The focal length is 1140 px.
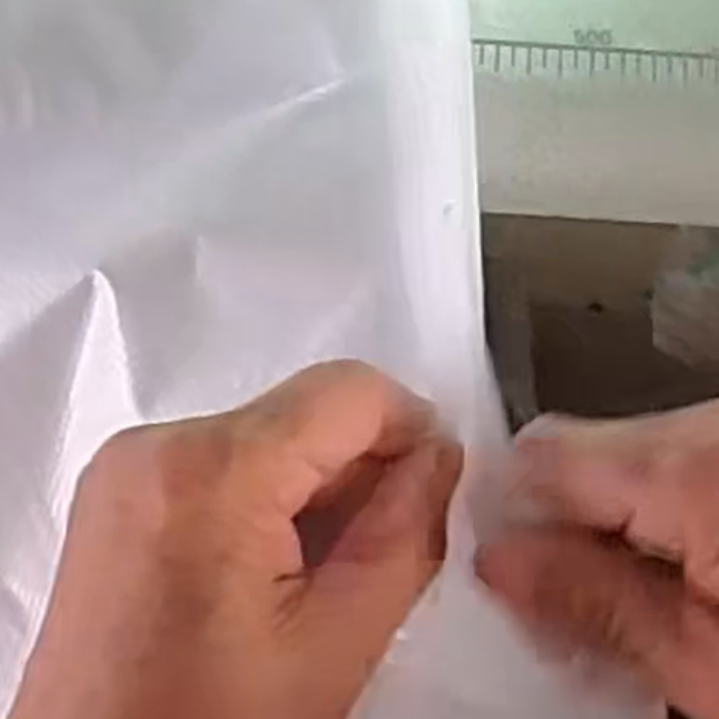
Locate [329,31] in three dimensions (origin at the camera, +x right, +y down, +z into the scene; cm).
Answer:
(-0.8, -9.8, 35.0)

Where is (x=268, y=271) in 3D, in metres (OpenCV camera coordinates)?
(-0.023, -0.023, 0.307)

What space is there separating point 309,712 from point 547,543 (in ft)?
0.181

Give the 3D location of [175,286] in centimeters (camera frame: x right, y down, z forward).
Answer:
(-4.8, -1.9, 31.4)

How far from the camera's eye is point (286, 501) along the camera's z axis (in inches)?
8.41

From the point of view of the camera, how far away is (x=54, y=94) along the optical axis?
367 millimetres

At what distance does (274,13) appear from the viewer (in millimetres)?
356

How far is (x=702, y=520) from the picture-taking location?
8.04 inches

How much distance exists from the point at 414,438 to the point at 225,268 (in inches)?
3.58

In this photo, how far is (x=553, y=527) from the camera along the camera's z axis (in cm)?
22.3

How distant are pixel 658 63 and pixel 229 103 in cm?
13.4

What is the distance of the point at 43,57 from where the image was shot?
1.205 ft

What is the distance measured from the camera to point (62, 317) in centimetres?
32.7

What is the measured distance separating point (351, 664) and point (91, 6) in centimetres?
23.2

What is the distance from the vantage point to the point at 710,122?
1.158 ft

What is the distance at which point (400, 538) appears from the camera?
230 mm
